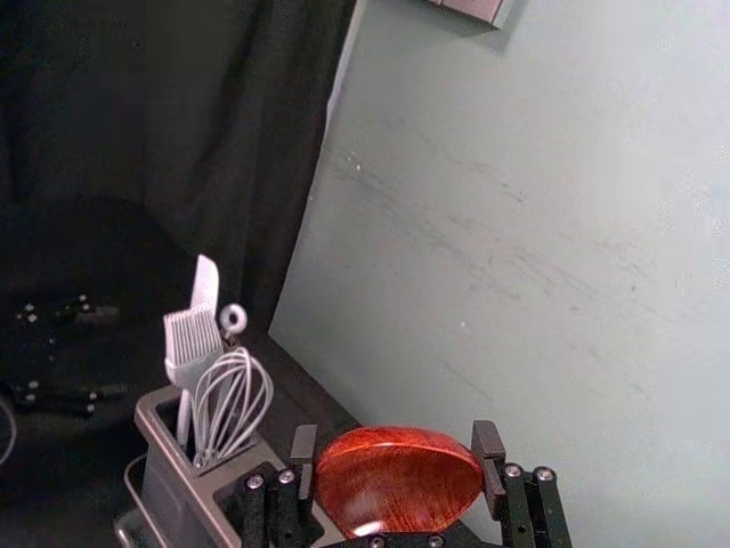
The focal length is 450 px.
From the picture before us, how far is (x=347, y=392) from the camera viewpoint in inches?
39.97

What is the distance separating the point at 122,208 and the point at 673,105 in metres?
0.85

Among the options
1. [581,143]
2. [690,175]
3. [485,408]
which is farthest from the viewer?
[485,408]

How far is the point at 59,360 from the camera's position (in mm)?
499

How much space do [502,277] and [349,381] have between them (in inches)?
17.42

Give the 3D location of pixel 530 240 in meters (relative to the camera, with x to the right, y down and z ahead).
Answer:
(0.256, -0.054, 0.689)

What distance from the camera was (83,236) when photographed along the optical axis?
0.69 meters

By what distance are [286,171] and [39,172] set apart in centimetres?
40.4

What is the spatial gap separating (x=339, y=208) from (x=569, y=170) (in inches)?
17.21

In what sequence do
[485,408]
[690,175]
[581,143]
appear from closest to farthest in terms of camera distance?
[690,175]
[581,143]
[485,408]

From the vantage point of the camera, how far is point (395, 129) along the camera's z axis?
2.594 feet

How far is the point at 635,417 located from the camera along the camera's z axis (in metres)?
0.65

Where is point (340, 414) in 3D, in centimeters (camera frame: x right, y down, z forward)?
(-3.0, 17.7, 56.9)

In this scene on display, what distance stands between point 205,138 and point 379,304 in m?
0.45

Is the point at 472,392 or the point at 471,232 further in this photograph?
the point at 472,392

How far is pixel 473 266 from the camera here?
757 mm

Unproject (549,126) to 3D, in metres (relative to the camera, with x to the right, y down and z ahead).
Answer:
(0.264, -0.213, 0.638)

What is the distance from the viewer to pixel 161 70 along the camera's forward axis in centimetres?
70.5

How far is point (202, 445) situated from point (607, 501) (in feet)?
2.24

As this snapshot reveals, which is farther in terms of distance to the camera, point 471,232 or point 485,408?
point 485,408

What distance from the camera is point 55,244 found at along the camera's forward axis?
65.6 cm

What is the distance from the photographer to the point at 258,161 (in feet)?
2.87

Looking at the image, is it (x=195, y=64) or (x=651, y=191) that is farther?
(x=195, y=64)
